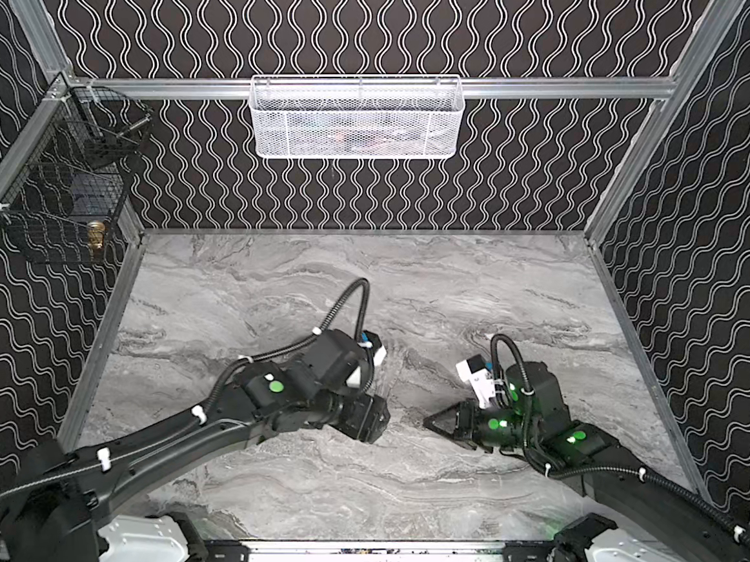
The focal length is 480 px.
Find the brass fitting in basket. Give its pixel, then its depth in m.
(95, 228), 0.824 m
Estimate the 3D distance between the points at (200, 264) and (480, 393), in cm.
72.2
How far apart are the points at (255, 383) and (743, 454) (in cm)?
80.1
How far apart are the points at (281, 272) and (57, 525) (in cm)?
78.4
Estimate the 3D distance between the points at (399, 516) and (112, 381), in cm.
61.2
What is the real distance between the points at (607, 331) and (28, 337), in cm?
114.9
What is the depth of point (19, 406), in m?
0.819
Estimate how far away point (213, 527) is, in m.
0.803
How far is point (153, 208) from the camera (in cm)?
120.8
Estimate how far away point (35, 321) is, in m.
0.857
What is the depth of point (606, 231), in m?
1.220
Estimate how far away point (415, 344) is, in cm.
102.1
